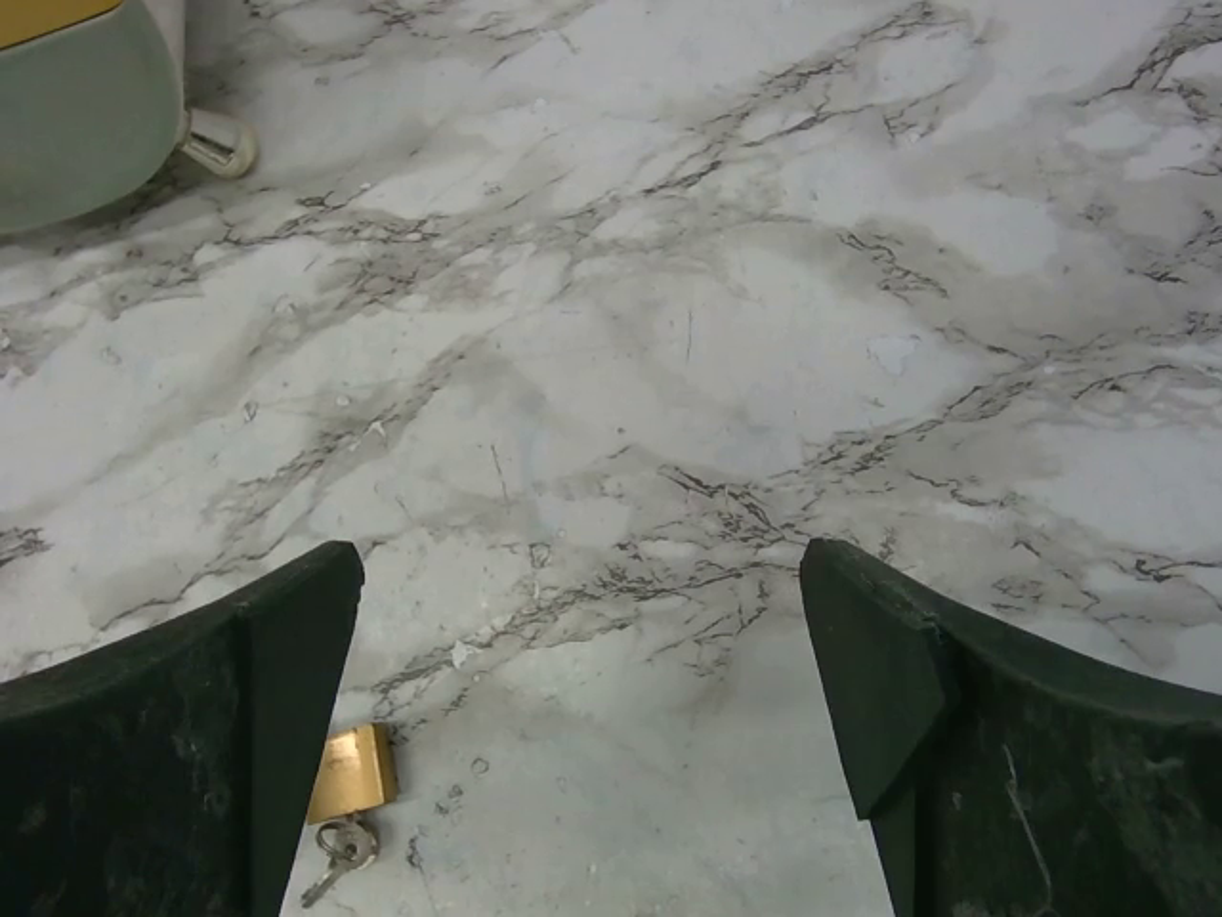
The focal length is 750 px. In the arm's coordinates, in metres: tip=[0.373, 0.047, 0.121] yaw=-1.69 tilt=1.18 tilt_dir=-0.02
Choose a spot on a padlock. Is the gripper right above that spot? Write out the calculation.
Padlock: at (354, 782)
Going straight down, the gripper lands at: (666, 604)
Offset right in the image ~ -0.103 m
Offset up in the image ~ -0.056 m
Image right, in the arm's axes = (cos(yaw), sin(yaw)) = (cos(-1.69), sin(-1.69)) = (-0.119, -0.993)
Image up, in the arm's axes = (-sin(yaw), cos(yaw)) = (0.993, -0.119)
Move = offset right * image right + offset up * image up = -0.103 * (-0.119, -0.993) + (-0.056) * (0.993, -0.119) = (-0.043, 0.109) m
New position = tip + move = (0.373, 0.047) + (-0.043, 0.109) = (0.330, 0.156) m
Length of the move = sqrt((-0.043)**2 + 0.109**2) = 0.117 m
Lined up (within 0.02 m)? 0.117 >= 0.02, so no
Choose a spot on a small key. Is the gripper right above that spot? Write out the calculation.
Small key: at (350, 841)
Going straight down, the gripper lands at: (666, 604)
Offset right in the image ~ -0.106 m
Offset up in the image ~ -0.074 m
Image right, in the arm's axes = (cos(yaw), sin(yaw)) = (cos(-1.69), sin(-1.69)) = (-0.119, -0.993)
Image up, in the arm's axes = (-sin(yaw), cos(yaw)) = (0.993, -0.119)
Move = offset right * image right + offset up * image up = -0.106 * (-0.119, -0.993) + (-0.074) * (0.993, -0.119) = (-0.061, 0.114) m
New position = tip + move = (0.373, 0.047) + (-0.061, 0.114) = (0.312, 0.161) m
Length of the move = sqrt((-0.061)**2 + 0.114**2) = 0.129 m
Lined up (within 0.02 m)? 0.129 >= 0.02, so no
